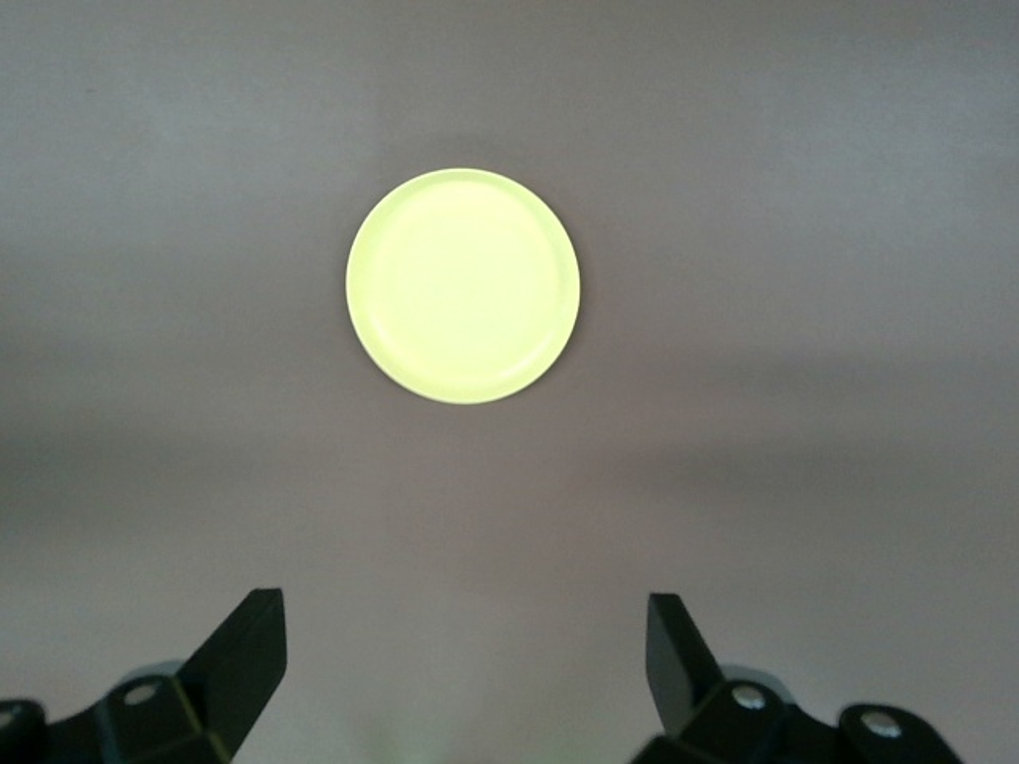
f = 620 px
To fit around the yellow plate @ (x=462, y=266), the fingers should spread 183 mm.
